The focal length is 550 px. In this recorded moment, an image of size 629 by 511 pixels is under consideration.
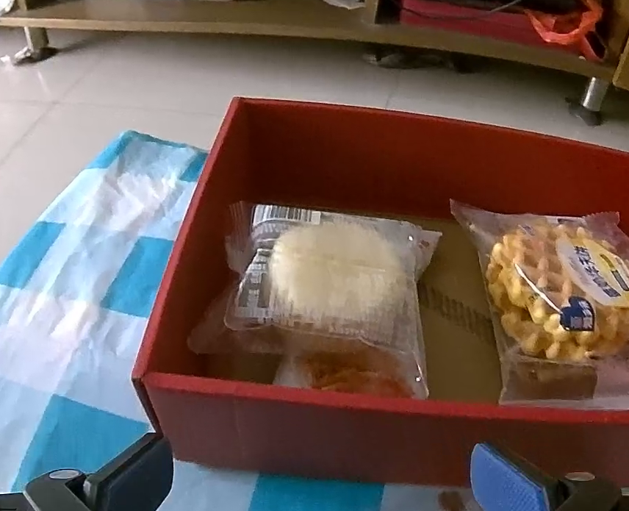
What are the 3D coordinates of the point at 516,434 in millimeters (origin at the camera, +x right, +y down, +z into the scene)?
(72, 63, 179)

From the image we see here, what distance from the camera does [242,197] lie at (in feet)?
1.012

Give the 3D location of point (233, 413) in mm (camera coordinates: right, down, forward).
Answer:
(-28, 54, 184)

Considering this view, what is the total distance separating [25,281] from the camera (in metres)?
0.298

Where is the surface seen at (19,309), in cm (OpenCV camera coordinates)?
(-17.0, 2.7, 28.4)

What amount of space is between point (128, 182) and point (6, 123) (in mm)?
735

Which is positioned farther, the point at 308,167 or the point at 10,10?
the point at 10,10

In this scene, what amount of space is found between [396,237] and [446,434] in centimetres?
9.1

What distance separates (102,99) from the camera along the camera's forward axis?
3.044ft

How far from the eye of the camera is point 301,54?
1008mm

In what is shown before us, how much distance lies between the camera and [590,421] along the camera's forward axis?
0.171 meters

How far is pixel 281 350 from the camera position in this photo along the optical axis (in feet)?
0.741

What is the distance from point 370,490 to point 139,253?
187 mm

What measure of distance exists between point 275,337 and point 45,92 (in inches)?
38.14

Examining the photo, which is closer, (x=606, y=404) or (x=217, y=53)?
(x=606, y=404)

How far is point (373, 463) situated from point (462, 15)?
776mm

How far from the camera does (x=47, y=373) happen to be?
0.257m

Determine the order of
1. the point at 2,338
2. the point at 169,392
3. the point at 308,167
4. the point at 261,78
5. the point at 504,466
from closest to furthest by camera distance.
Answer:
the point at 504,466 → the point at 169,392 → the point at 2,338 → the point at 308,167 → the point at 261,78

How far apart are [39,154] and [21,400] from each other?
70.7 cm

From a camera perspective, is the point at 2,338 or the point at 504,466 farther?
the point at 2,338

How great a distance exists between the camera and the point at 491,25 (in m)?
0.798

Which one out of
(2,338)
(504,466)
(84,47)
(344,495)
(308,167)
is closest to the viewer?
(504,466)

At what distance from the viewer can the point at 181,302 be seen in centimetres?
21.6
